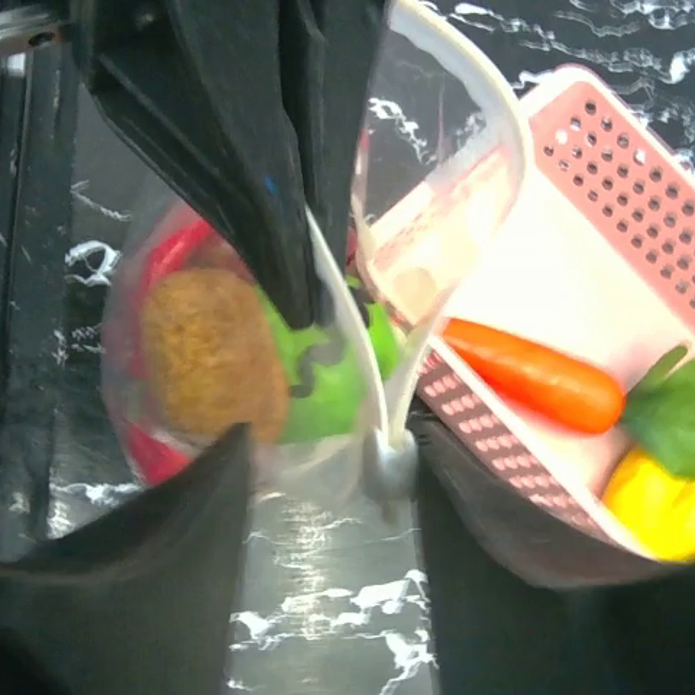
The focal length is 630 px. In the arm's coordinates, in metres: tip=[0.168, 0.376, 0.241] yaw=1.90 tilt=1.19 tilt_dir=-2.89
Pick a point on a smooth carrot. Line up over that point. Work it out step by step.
Smooth carrot: at (558, 384)
Going straight down, the gripper lands at: (254, 505)
Offset right in the image ~ 0.174 m
Offset up in the image ~ 0.068 m
Image right, in the arm's axes = (cos(yaw), sin(yaw)) = (cos(1.90), sin(1.90)) = (-0.323, 0.946)
Image up, in the arm's axes = (-sin(yaw), cos(yaw)) = (-0.946, -0.323)
Move = offset right * image right + offset up * image up = 0.174 * (-0.323, 0.946) + 0.068 * (-0.946, -0.323) = (-0.121, 0.143) m
Goal = tip + move = (0.168, 0.376) + (-0.121, 0.143) = (0.047, 0.519) m
Length of the move = sqrt((-0.121)**2 + 0.143**2) = 0.187 m
Already lined up (within 0.02 m)? 0.187 >= 0.02, so no
